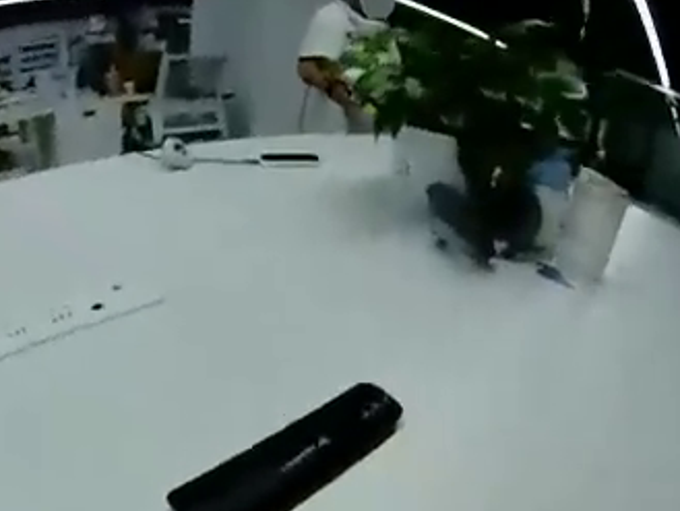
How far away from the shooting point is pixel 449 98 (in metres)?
0.547

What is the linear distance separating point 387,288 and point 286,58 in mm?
2468

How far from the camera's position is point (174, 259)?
426mm

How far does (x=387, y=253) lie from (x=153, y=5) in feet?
12.584

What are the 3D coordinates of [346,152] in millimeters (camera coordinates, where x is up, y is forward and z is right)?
(238, 989, 18)

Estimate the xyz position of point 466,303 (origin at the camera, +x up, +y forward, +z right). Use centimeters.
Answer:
(-4.4, 42.4, 12.7)

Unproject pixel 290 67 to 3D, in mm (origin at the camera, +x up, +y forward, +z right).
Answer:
(1168, 2515, -268)

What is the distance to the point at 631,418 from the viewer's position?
294 mm

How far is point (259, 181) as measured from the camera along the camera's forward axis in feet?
2.321

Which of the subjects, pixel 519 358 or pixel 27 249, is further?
pixel 27 249

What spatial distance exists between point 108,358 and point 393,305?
25.1 cm

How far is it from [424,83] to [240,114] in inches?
90.44

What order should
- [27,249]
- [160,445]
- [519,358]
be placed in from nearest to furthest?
1. [160,445]
2. [519,358]
3. [27,249]

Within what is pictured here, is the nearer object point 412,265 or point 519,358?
point 519,358

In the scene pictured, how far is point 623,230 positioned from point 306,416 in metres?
0.907

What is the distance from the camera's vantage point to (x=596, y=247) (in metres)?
0.531

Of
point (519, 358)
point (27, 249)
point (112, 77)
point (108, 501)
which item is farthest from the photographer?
point (112, 77)

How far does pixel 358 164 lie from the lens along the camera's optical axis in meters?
0.895

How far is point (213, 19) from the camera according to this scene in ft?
9.083

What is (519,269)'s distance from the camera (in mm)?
525

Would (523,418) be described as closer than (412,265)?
Yes

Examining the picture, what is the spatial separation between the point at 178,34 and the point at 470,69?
3601 mm

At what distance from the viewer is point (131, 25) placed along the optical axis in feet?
10.181
